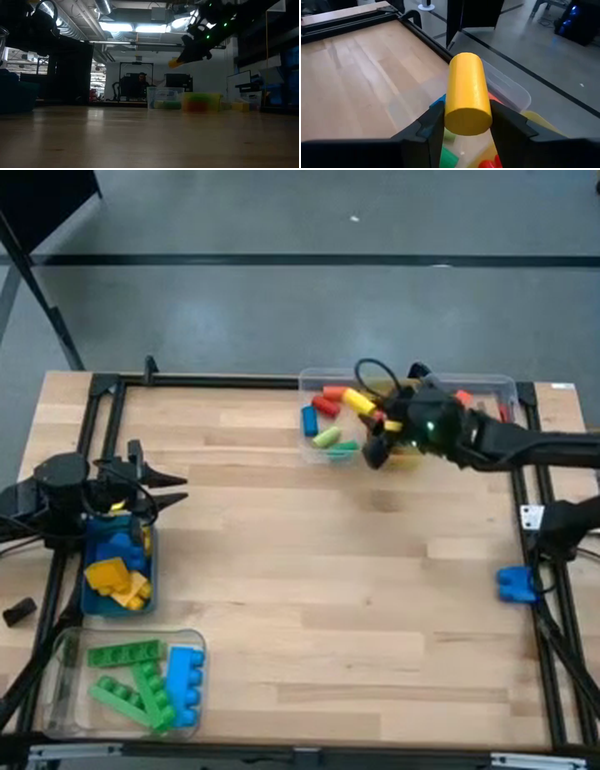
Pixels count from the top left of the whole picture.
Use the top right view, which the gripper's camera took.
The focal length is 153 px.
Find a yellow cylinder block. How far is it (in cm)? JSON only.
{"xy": [467, 91], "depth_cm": 9.2}
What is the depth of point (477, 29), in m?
2.406
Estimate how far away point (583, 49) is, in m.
2.153
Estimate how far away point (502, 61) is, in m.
1.868
